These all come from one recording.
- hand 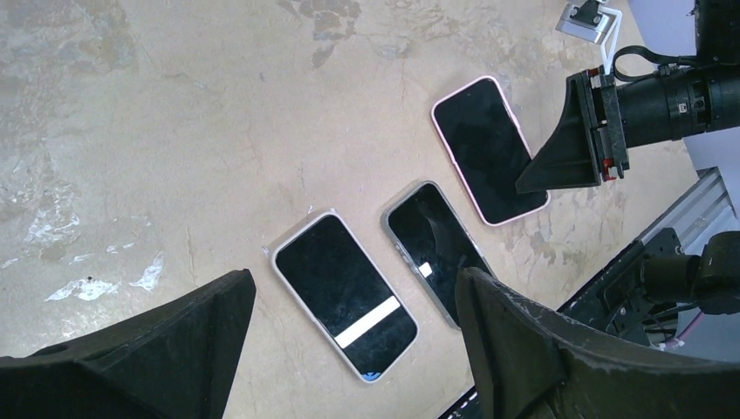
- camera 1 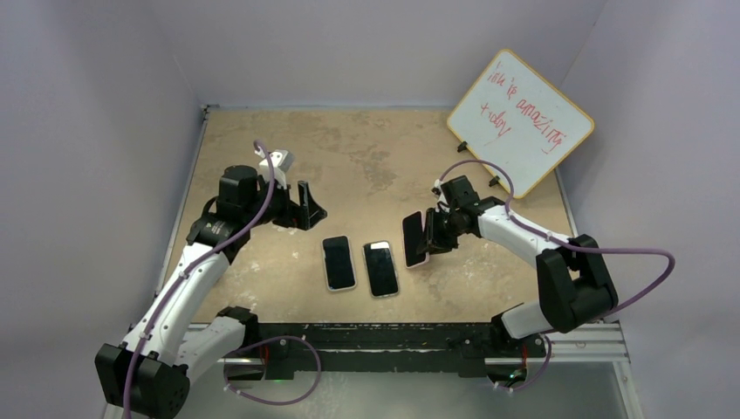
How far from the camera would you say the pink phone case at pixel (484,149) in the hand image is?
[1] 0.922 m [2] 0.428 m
2
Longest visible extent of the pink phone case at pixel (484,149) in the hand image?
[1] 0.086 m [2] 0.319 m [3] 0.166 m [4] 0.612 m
3
